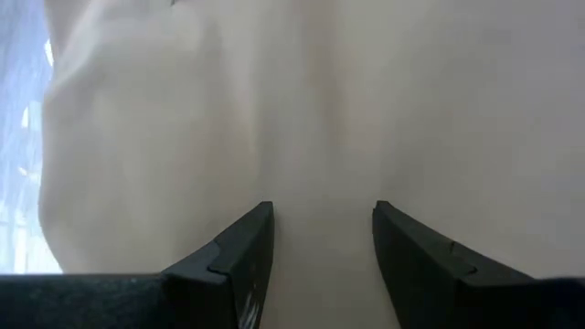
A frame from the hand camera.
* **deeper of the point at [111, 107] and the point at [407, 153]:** The point at [111, 107].
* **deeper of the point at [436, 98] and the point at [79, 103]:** The point at [79, 103].
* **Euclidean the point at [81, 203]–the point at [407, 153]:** 14.6 centimetres.
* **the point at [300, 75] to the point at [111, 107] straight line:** 9.4 centimetres.
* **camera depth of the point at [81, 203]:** 13.6 centimetres.
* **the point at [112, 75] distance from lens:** 14.5 centimetres.
